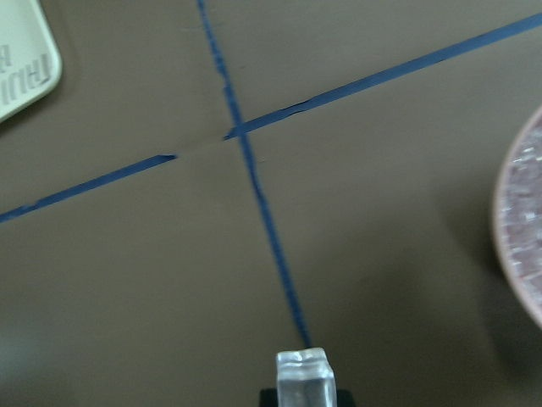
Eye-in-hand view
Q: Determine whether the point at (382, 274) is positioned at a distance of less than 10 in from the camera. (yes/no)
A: No
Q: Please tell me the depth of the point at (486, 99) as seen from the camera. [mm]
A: Around 332 mm
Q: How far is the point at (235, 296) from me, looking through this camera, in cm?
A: Around 38.7 cm
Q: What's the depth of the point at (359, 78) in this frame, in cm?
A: Around 35.8 cm
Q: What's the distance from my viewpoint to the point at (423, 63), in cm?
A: Around 34.5 cm
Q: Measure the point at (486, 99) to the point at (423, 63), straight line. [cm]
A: Around 6.1 cm
